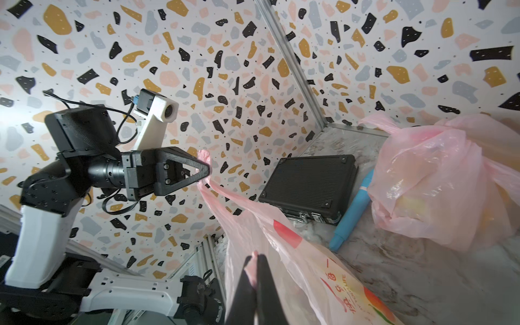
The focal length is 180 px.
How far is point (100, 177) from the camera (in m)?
0.29
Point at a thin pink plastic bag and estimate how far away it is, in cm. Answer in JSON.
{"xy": [445, 186], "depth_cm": 29.0}
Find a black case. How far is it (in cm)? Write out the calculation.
Location: (309, 184)
Endpoints: (267, 183), (351, 190)
Size in pixels = √((351 − 267)² + (190 − 183)²) = 84 px
Actual size ≈ 29.5 cm
Distance = focal length × actual size ÷ size in pixels = 180 × 29.5 ÷ 84 = 63.2 cm
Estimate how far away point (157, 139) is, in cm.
28.7
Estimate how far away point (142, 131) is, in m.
0.27
